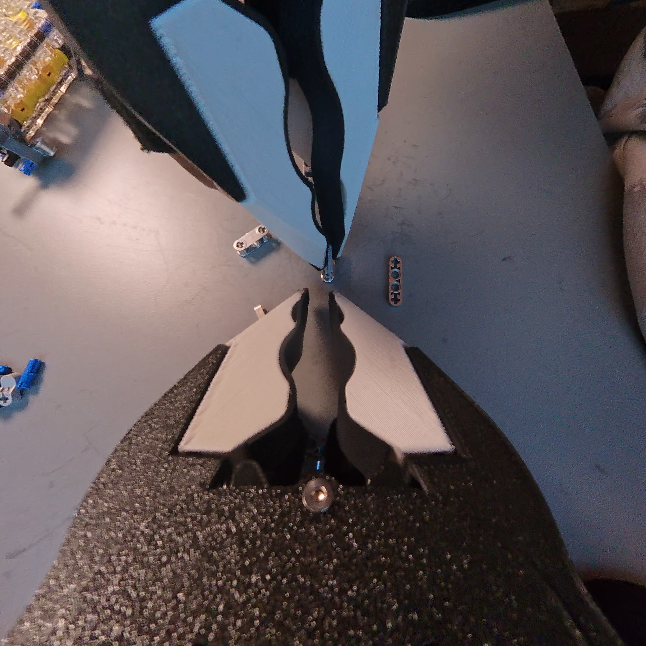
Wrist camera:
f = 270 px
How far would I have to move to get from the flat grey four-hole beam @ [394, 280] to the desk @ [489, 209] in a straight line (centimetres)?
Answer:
8.4 centimetres
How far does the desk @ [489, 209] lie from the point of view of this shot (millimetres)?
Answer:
178 millimetres
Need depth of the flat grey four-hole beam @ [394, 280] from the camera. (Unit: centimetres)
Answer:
16.1 centimetres
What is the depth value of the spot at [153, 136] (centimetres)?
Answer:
8.9 centimetres
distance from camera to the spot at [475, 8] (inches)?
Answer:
8.8 inches
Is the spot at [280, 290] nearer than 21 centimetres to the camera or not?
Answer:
yes
